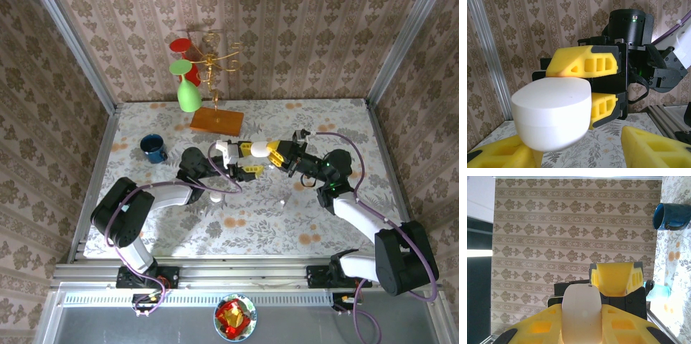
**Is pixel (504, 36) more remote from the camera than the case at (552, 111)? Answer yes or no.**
Yes.

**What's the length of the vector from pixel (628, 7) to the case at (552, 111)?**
634 millimetres.

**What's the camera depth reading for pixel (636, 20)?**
205 millimetres.

